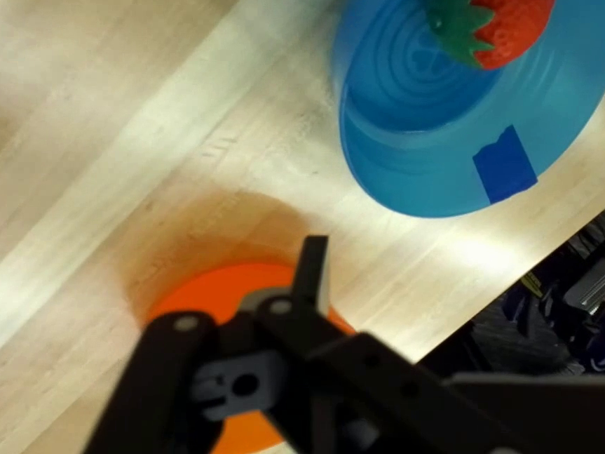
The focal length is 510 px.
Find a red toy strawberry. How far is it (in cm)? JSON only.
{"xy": [517, 5], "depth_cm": 18.1}
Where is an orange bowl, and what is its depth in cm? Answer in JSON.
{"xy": [230, 289], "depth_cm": 25.6}
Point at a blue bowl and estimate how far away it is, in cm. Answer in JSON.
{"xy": [419, 184], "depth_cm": 23.7}
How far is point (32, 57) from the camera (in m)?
0.174
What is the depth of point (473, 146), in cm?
25.3
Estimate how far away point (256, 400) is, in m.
0.113
